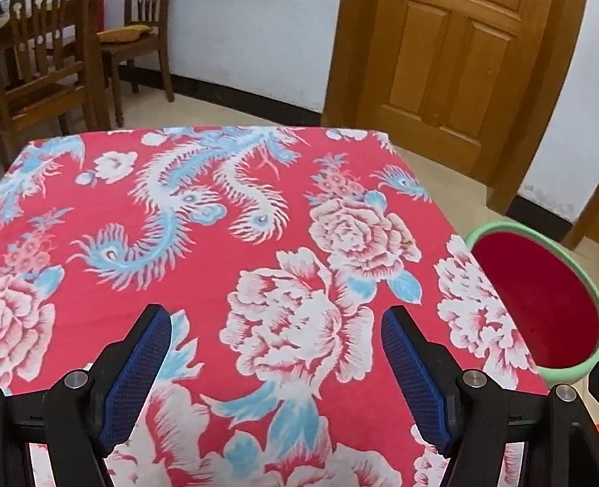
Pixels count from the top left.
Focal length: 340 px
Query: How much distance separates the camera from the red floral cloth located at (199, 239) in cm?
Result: about 31 centimetres
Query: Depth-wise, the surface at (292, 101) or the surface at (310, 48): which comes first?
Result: the surface at (310, 48)
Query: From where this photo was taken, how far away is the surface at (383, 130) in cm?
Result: about 165 centimetres
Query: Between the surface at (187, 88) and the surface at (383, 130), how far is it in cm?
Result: about 117 centimetres
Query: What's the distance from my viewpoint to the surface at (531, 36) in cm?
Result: about 101 centimetres
